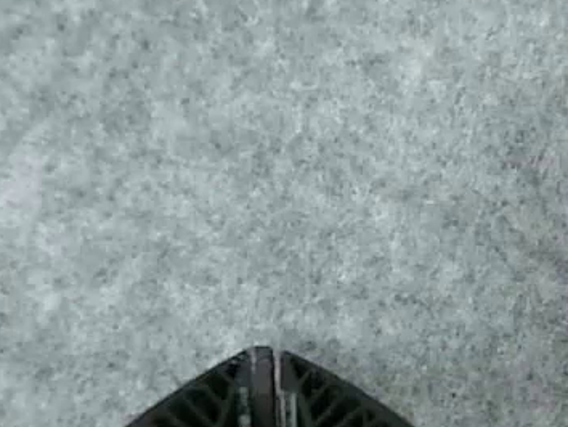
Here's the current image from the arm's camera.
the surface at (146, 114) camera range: 13.8cm
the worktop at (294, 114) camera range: 14.1cm
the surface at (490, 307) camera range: 13.9cm
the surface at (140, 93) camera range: 13.8cm
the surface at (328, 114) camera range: 14.1cm
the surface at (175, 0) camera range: 14.1cm
